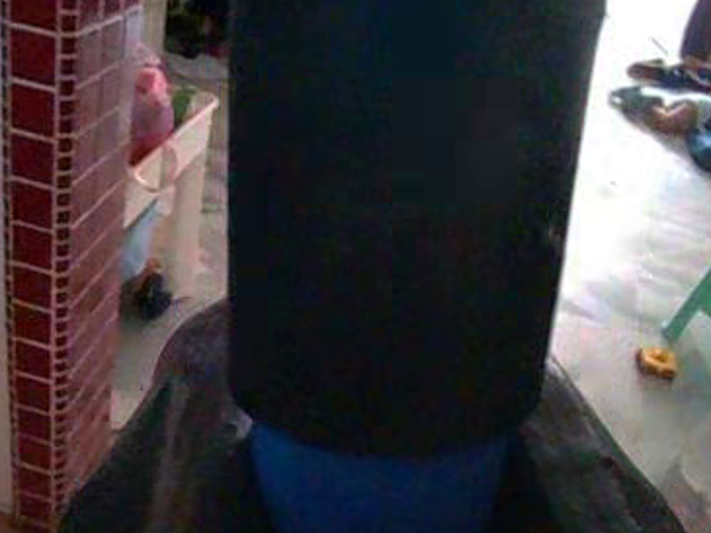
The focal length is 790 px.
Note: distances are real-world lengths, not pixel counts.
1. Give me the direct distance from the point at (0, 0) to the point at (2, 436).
about 53.2 centimeters
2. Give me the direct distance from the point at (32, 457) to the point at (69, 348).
about 17.6 centimeters
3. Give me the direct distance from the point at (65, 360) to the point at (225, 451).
about 87.1 centimeters
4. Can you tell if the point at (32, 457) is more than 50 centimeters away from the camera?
yes
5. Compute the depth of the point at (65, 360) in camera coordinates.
about 87.2 centimeters
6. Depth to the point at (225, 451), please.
about 6.5 centimeters
